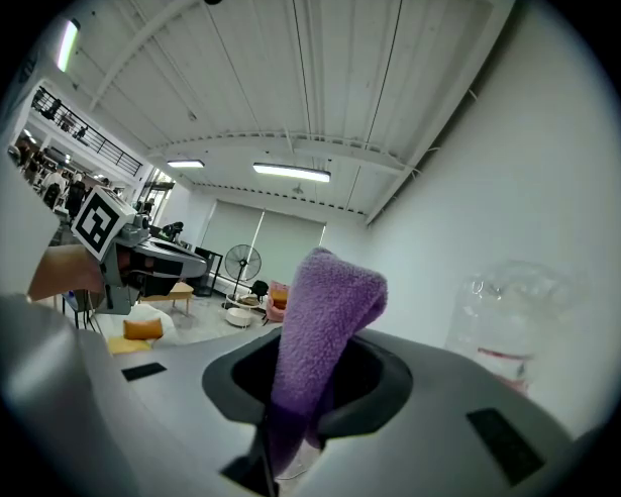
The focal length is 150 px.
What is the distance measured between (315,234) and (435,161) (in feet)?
9.331

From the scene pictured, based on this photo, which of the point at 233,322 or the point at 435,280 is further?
the point at 233,322

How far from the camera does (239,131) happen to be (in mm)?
1845

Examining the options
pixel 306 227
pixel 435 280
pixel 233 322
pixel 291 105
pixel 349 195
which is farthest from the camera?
pixel 306 227

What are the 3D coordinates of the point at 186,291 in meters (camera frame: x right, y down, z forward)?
(-1.768, 0.613, 1.799)

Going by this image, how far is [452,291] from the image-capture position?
2.455 feet

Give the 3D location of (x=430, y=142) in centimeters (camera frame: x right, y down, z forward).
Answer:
(118.3, -104.6, 108.2)

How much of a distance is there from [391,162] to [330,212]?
205.6cm

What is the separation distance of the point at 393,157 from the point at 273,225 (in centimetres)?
303.1

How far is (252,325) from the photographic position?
2.504m

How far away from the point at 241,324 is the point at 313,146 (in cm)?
291.9

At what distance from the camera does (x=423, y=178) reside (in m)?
1.410

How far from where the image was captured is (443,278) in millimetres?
874

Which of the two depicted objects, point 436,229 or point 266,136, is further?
point 266,136

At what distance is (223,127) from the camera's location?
5.834ft

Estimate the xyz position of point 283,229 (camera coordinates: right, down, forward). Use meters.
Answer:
(-0.685, -0.467, 3.777)

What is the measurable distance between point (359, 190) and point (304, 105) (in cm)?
172.8

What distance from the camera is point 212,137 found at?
2017 mm

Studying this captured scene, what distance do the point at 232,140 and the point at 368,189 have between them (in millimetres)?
2407

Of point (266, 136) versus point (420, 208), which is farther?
point (266, 136)

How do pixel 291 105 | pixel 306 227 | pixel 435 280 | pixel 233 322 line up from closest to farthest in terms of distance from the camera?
1. pixel 435 280
2. pixel 291 105
3. pixel 233 322
4. pixel 306 227

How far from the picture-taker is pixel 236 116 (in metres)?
1.561

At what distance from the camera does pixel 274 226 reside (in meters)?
3.803
